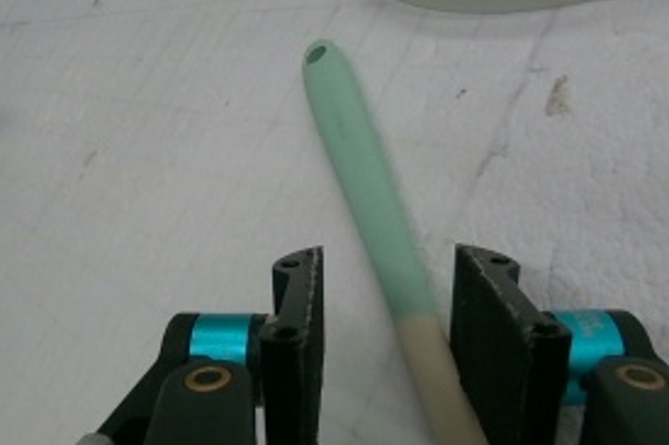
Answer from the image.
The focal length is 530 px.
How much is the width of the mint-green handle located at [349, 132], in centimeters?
About 1.2 centimeters.
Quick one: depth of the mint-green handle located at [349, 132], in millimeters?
About 148 millimeters.
